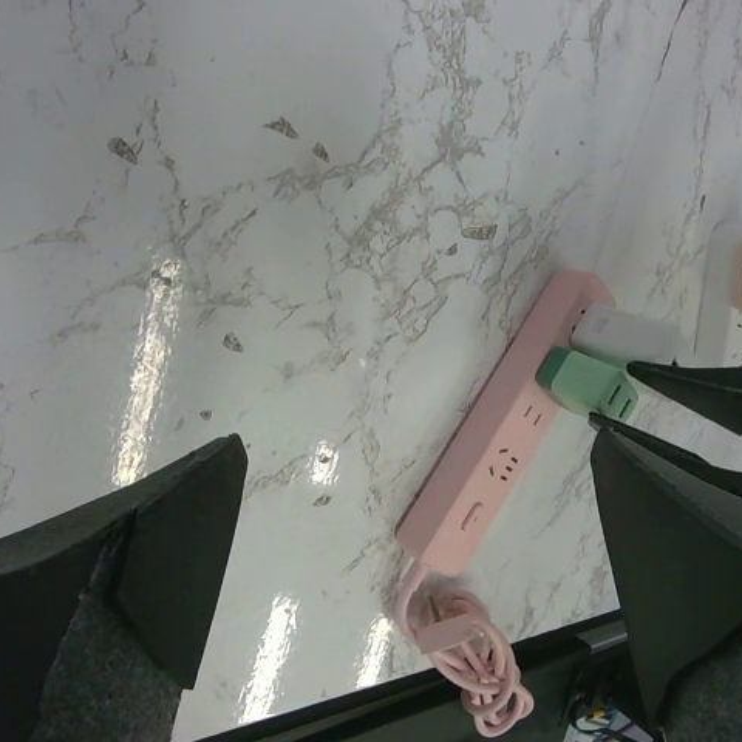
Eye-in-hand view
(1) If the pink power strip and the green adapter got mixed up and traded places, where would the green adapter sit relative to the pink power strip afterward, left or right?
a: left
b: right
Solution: a
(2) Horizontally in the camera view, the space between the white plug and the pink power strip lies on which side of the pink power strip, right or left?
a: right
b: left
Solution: a
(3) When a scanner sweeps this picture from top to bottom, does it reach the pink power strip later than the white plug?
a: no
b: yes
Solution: b
